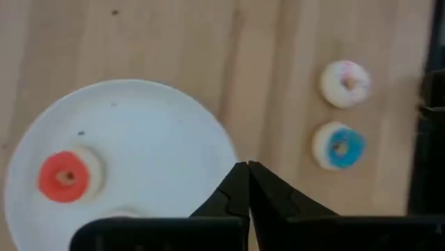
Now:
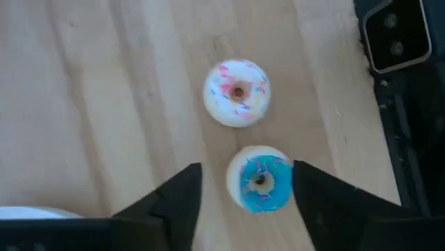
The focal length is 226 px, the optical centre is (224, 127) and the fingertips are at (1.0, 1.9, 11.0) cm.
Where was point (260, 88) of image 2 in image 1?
[363, 87]
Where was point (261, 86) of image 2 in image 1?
[364, 86]
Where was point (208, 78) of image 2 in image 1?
[333, 66]
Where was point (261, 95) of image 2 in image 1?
[362, 91]
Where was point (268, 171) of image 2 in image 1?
[347, 142]
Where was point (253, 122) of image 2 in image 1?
[349, 106]
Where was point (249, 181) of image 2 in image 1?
[333, 144]
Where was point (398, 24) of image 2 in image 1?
out of view
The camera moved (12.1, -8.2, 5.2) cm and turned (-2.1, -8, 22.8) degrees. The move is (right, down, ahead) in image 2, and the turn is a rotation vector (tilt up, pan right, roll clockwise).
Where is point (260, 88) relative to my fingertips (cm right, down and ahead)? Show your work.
In image 1: (363, 87)
Lens distortion: small
With the camera's turn undone = (363, 87) rotated by (2.1, 8, -22.8) degrees = (380, 11)
Disparity in x = 380 - 260 = 120 px
Pixels from centre = 380 - 224 = 156 px
Depth = (focal length * move right - pixels from centre * move ahead) / disparity = (226 * 12.1 - 156 * 5.2) / 120 = (2734.6 - 811.2) / 120 = 1923.4 / 120 = 16.0 cm
Right of the camera = (x - centre x) * depth / focal length = (260 - 224) * 16.0 / 226 = 2.5 cm
Down from the camera = (y - centre y) * depth / focal length = (88 - 127) * 16.0 / 226 = -2.8 cm
Offset = (right, down, depth) - fingertips = (2.5, -2.8, 16.0) - (1.0, 1.9, 11.0) = (1.5, -4.7, 5.0) cm
Between the fingers? no
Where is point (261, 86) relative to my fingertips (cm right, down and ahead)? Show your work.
In image 1: (364, 86)
Lens distortion: small
With the camera's turn undone = (364, 86) rotated by (2.1, 8, -22.8) degrees = (380, 10)
Disparity in x = 380 - 261 = 119 px
Pixels from centre = 380 - 224 = 156 px
Depth = (focal length * move right - pixels from centre * move ahead) / disparity = (226 * 12.1 - 156 * 5.2) / 119 = (2734.6 - 811.2) / 119 = 1923.4 / 119 = 16.2 cm
Right of the camera = (x - centre x) * depth / focal length = (261 - 224) * 16.2 / 226 = 2.7 cm
Down from the camera = (y - centre y) * depth / focal length = (86 - 127) * 16.2 / 226 = -2.9 cm
Offset = (right, down, depth) - fingertips = (2.7, -2.9, 16.2) - (1.0, 1.9, 11.0) = (1.7, -4.8, 5.2) cm
Between the fingers? no
